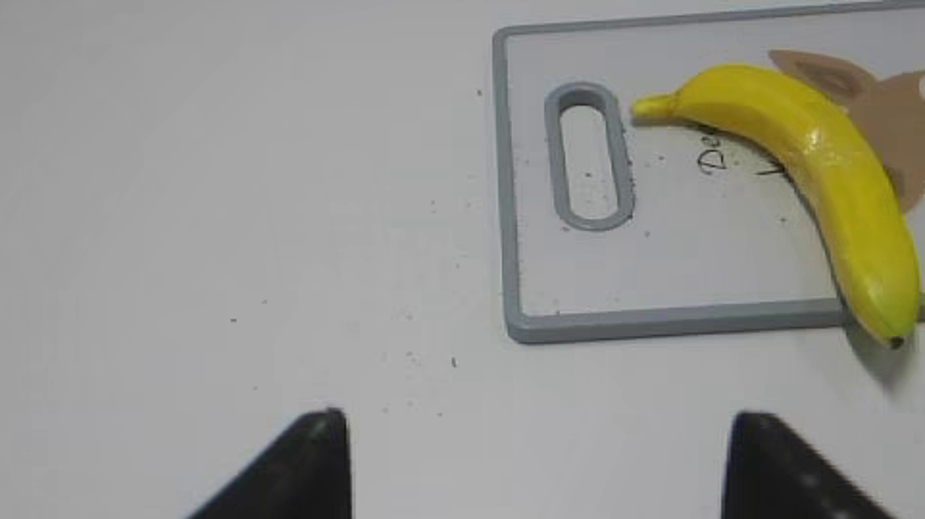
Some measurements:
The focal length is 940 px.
Question: What is the forward (approach-axis) distance from the jaw tips to the banana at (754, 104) in centimeters? Reply in plain English.
Answer: Measured along the approach axis, the fingertips are short of the banana by 37.4 centimeters.

Question: Check: the banana lies to the left of the end effector? (yes/no)
Answer: no

